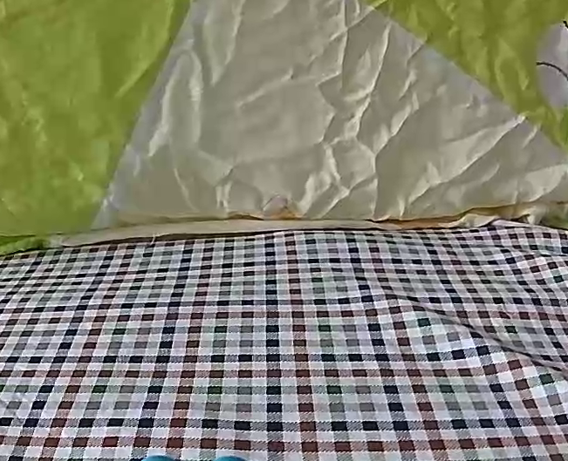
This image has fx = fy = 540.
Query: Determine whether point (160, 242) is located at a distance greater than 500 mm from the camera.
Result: Nope
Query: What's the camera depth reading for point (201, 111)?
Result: 333 mm
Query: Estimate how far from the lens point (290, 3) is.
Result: 316 mm
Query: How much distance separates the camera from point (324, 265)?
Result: 338 mm
